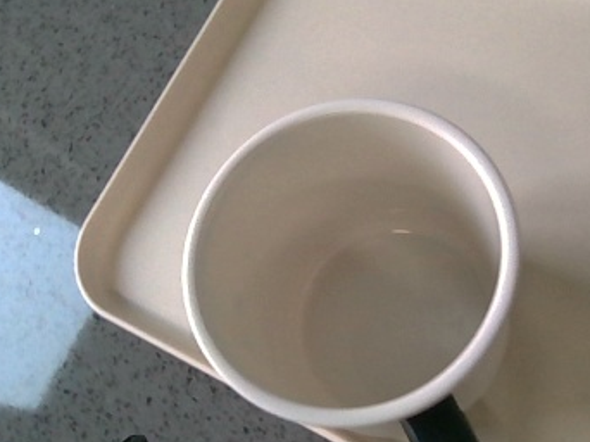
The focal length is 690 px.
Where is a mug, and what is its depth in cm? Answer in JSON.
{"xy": [352, 261], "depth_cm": 28.1}
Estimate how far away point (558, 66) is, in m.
0.288
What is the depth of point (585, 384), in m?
0.251
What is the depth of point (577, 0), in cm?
29.4
